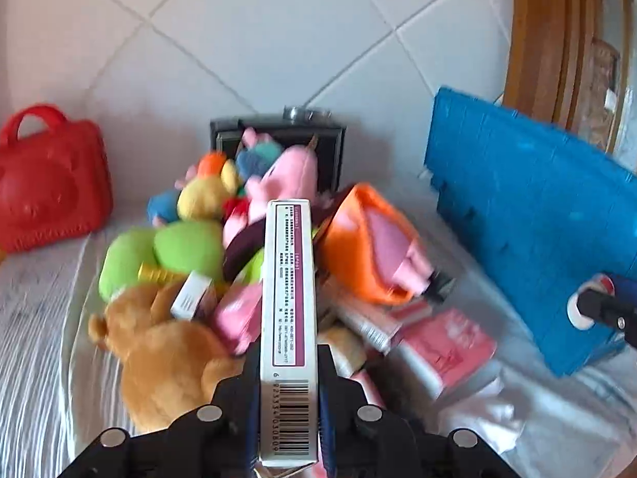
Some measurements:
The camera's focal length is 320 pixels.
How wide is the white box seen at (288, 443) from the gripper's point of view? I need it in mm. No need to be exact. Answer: Edge to edge, the white box seen at (288, 443) spans 17 millimeters.
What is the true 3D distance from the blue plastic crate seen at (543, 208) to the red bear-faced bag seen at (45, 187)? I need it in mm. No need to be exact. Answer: In the real scene, the blue plastic crate seen at (543, 208) and the red bear-faced bag seen at (45, 187) are separated by 812 millimeters, point to point.
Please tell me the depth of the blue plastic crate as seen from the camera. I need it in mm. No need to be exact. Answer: Relative to the camera, the blue plastic crate sits at a depth of 317 millimeters.
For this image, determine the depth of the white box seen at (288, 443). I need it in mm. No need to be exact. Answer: Judging by eye, the white box seen at (288, 443) is 82 millimeters from the camera.
